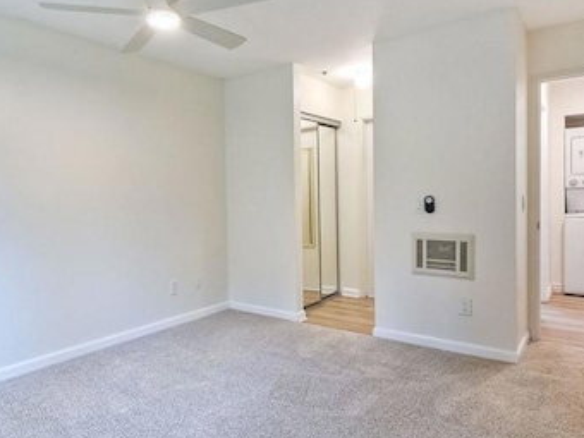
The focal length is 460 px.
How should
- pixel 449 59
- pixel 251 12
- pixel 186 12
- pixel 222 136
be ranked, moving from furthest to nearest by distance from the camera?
1. pixel 222 136
2. pixel 449 59
3. pixel 251 12
4. pixel 186 12

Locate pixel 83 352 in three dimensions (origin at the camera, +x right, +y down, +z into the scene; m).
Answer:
(-1.64, 1.05, 3.36)

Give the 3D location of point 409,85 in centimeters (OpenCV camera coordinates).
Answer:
(88, -106, 381)

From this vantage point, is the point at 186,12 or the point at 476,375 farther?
the point at 476,375

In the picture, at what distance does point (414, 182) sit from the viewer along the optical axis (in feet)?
12.6

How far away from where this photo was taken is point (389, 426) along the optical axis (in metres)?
2.51

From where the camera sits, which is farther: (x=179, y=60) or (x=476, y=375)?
(x=179, y=60)

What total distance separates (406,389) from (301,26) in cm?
259

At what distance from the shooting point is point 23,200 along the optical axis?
2945 millimetres

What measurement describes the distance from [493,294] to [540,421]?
3.55 ft

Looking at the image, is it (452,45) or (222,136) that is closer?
(452,45)

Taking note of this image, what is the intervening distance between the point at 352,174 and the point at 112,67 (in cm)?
298

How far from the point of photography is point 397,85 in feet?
12.6

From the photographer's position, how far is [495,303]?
3606 millimetres

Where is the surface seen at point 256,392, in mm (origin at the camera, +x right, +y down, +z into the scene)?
(-241, 1071, 2856)

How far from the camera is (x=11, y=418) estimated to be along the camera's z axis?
2348 mm

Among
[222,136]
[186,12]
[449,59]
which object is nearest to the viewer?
[186,12]

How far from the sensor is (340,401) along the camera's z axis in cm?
280

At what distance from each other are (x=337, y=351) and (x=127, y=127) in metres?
2.50

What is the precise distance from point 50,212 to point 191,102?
1833 mm

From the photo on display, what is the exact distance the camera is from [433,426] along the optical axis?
2547 millimetres

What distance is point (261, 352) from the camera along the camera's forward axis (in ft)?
11.7

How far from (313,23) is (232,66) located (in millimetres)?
1159
